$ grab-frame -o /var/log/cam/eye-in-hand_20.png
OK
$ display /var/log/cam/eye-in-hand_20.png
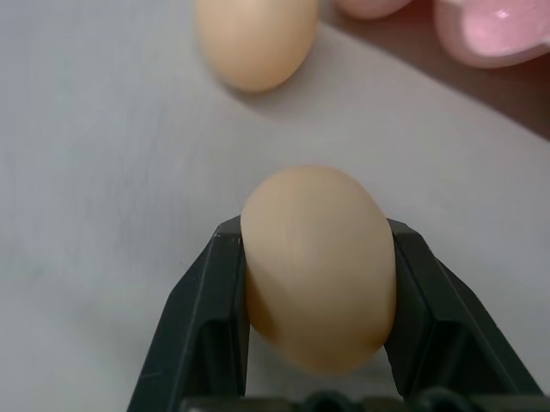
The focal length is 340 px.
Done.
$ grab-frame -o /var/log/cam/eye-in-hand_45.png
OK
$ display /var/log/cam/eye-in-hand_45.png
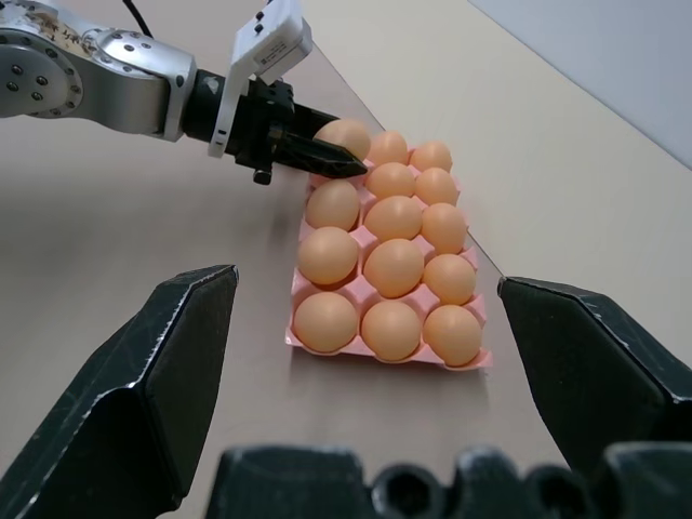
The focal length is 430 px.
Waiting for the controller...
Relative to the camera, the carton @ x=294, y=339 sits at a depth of 27.3 centimeters.
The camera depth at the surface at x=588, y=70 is 64.5 centimeters.
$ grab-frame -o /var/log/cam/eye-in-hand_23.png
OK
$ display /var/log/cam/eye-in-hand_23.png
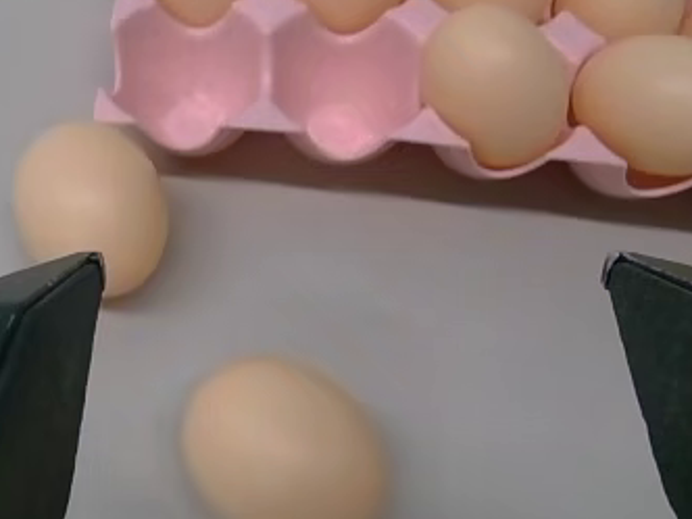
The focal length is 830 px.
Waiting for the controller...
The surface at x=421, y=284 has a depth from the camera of 24.2 centimeters.
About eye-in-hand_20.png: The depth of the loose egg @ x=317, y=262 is 6.7 centimeters.
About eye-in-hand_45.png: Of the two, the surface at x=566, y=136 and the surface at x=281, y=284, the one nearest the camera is the surface at x=281, y=284.
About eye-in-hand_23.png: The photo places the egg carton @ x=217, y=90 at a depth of 24.7 centimeters.
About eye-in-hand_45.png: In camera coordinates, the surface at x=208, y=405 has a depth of 8.0 centimeters.
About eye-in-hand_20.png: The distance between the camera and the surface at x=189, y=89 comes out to 12.0 centimeters.
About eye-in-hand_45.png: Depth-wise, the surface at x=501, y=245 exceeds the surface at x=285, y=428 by 14.3 centimeters.
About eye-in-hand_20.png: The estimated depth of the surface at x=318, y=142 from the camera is 11.6 centimeters.
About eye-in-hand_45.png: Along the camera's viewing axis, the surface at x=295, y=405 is 27.4 centimeters out.
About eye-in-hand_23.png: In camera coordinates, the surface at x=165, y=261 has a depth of 23.1 centimeters.
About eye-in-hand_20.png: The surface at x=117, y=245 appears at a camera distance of 10.2 centimeters.
